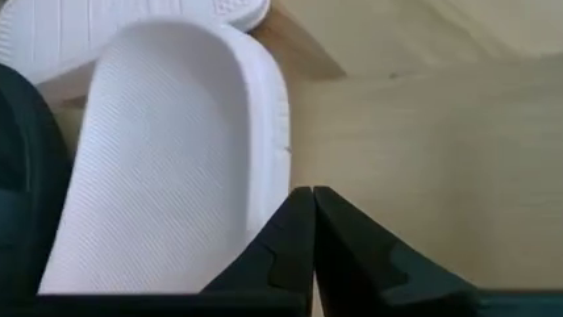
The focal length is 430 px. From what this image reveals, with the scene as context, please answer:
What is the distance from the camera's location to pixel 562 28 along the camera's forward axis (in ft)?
0.87

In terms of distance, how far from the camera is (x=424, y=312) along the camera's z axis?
0.05 metres

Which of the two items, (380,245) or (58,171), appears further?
(58,171)

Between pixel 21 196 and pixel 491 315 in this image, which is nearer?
pixel 491 315

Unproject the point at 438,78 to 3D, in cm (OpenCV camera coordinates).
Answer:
(5.3, -2.7, 14.3)

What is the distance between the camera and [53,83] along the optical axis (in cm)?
32.2

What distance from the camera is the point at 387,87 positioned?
149mm

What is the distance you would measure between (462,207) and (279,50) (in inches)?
8.90

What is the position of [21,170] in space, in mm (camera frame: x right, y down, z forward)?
(-106, 5, 171)

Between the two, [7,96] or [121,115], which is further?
[7,96]

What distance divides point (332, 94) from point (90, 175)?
0.295ft

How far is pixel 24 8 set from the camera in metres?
0.34

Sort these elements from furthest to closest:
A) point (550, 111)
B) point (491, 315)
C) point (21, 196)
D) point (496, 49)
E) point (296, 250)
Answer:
1. point (496, 49)
2. point (21, 196)
3. point (550, 111)
4. point (296, 250)
5. point (491, 315)

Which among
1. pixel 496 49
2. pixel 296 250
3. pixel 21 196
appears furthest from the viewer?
pixel 496 49

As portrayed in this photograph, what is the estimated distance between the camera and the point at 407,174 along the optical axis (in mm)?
145

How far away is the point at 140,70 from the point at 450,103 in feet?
0.34

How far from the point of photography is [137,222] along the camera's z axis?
140 mm

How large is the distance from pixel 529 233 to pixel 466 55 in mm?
184

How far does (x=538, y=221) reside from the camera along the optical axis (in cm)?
13.0

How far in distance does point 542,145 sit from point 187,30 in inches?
4.54

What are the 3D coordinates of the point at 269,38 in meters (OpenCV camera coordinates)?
(-0.010, -0.096, 0.335)

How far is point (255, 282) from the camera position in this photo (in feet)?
0.20

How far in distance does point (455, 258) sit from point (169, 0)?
0.27m
